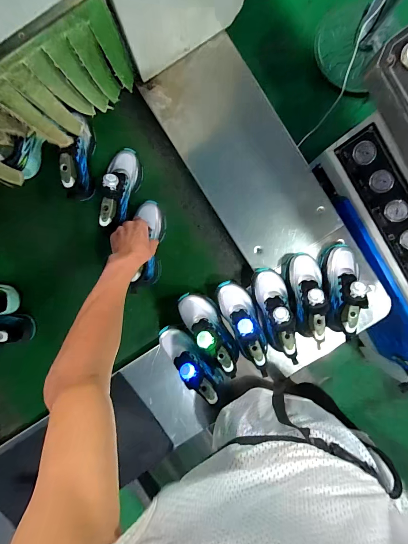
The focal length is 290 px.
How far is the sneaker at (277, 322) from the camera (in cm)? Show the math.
Opposite edges: (270, 268), (294, 364)
Physical size across the line of sight ≈ 21.7 cm
Size in the image = √((294 - 270)² + (364 - 268)²) = 99 px
Distance from the camera = focal length · physical size / size in the image = 290 · 21.7 / 99 = 63.6 cm
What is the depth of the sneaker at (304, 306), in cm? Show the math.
Opposite edges: (293, 254), (319, 348)
Physical size across the line of sight ≈ 21.3 cm
Size in the image = √((319 - 293)² + (348 - 254)²) = 98 px
Distance from the camera = focal length · physical size / size in the image = 290 · 21.3 / 98 = 63.0 cm
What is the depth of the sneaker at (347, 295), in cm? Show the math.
Opposite edges: (337, 241), (349, 337)
Physical size across the line of sight ≈ 21.0 cm
Size in the image = √((349 - 337)² + (337 - 241)²) = 97 px
Distance from the camera = focal length · physical size / size in the image = 290 · 21.0 / 97 = 62.8 cm
